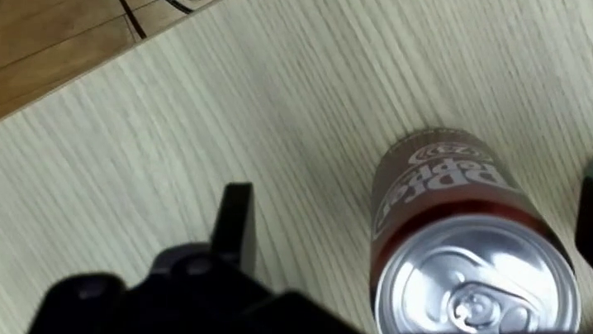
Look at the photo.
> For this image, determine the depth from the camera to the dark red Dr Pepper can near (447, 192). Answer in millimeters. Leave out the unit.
173
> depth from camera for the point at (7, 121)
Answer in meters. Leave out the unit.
0.286
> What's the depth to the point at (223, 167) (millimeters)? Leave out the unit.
278
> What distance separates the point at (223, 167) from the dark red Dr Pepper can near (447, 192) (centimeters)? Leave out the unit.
13.0
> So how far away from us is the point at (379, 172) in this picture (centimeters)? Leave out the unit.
25.3
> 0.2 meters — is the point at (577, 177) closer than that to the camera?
no
